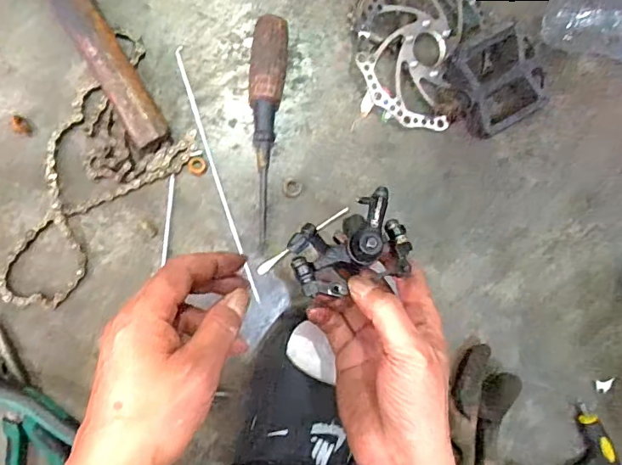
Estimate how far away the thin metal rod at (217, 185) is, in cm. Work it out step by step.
Edges: (177, 47), (256, 301)
Actual span across the line of sight ≈ 25.0 cm
Span in the image = √((256 - 177)² + (301 - 47)²) = 266 px
Focal length ≈ 480 px
Distance from the camera = focal length × actual span / span in the image = 480 × 25.0 / 266 = 45.1 cm
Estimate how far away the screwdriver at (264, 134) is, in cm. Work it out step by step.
Edges: (286, 22), (259, 248)
Actual span across the line of sight ≈ 21.0 cm
Span in the image = √((286 - 259)² + (248 - 22)²) = 228 px
Distance from the camera = focal length × actual span / span in the image = 480 × 21.0 / 228 = 44.2 cm
